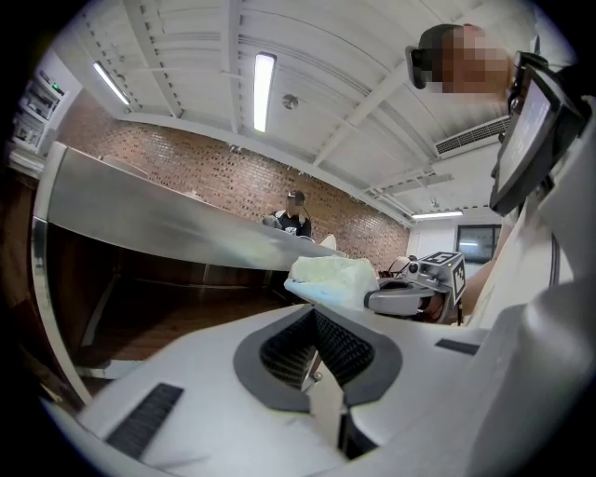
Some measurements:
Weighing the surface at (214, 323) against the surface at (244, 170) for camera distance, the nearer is the surface at (214, 323).
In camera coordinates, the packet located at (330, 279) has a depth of 0.2 m.
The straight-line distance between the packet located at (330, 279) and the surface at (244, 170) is 2.6 m.
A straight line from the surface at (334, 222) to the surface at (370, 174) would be 1.2 m long.
